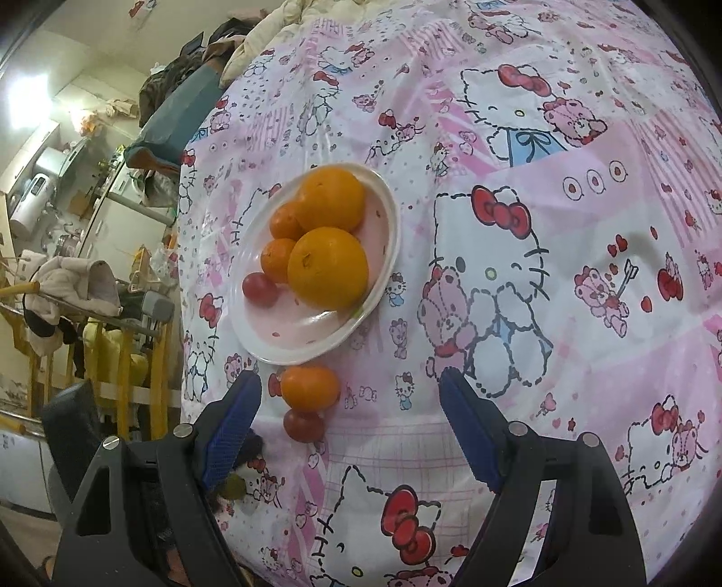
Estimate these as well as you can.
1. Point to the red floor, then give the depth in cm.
This photo doesn't show any red floor.
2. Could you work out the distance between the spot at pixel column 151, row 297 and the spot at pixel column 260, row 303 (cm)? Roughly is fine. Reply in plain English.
Measured in 3D, the distance from the spot at pixel column 151, row 297 to the spot at pixel column 260, row 303 is 191 centimeters.
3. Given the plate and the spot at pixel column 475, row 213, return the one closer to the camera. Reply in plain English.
The nearer to the camera, of the plate and the spot at pixel column 475, row 213, is the spot at pixel column 475, row 213.
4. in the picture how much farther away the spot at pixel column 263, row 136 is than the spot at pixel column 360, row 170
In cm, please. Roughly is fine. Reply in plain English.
The spot at pixel column 263, row 136 sits deeper in the scene than the spot at pixel column 360, row 170, by 15 centimeters.
